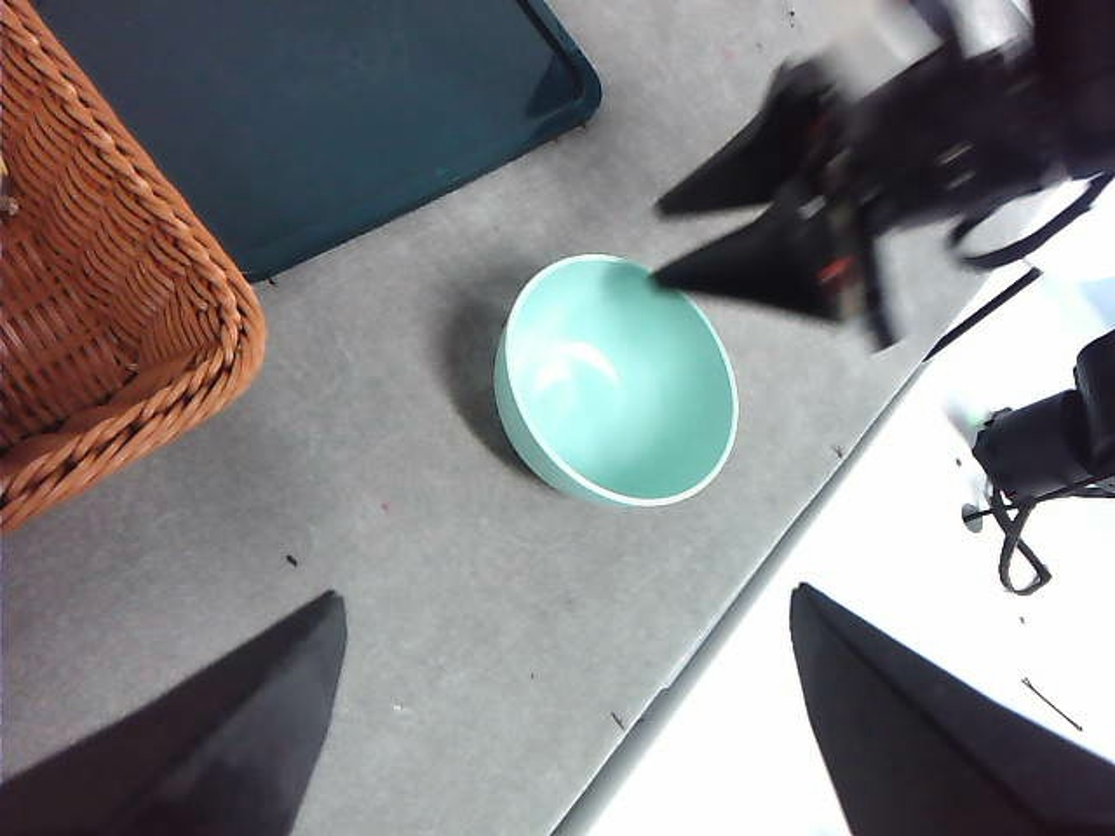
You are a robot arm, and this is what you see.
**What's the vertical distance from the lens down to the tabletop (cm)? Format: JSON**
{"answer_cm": 33}

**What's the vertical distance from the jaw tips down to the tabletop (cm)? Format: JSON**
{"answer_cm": 22}

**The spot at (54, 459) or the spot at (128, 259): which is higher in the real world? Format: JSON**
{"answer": "spot at (54, 459)"}

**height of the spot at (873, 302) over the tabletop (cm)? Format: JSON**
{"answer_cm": 13}

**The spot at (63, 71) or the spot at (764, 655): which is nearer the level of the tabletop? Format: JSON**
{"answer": "spot at (764, 655)"}

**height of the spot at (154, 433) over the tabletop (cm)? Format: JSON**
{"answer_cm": 6}

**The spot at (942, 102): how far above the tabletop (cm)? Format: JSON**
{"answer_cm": 19}

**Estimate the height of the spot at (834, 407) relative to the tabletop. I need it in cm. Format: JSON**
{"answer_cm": 0}

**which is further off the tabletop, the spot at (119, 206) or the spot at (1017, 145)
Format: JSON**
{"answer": "spot at (1017, 145)"}

